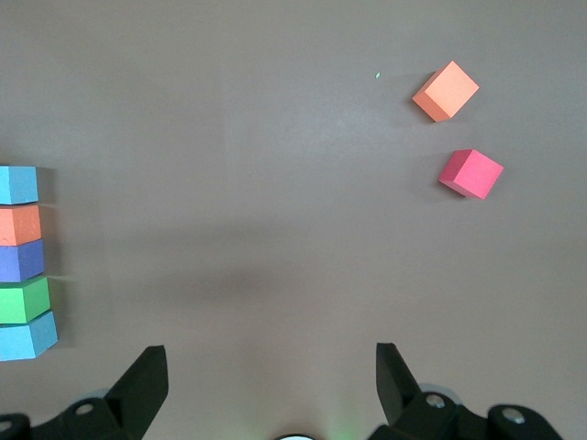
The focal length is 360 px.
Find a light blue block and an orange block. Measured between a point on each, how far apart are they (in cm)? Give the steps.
Light blue block: at (16, 179), depth ≈ 56.0 cm
Orange block: at (449, 89), depth ≈ 54.3 cm
Difference across the image ≈ 69.5 cm
Depth difference = 56.0 - 54.3 = 1.7 cm
Distance = √(difference across the image² + depth difference²) = √(69.5² + 1.7²) = 69.5 cm
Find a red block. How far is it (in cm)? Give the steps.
Pixel: (471, 173)
Opposite edges: (450, 161), (492, 186)
Size in pixels = √((492 - 450)² + (186 - 161)²) = 49 px
True size ≈ 8.0 cm
Distance from the camera = focal length · true size / size in pixels = 360 · 8.0 / 49 = 58.8 cm
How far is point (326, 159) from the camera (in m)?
0.617
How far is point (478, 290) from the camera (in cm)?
65.9
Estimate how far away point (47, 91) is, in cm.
58.7
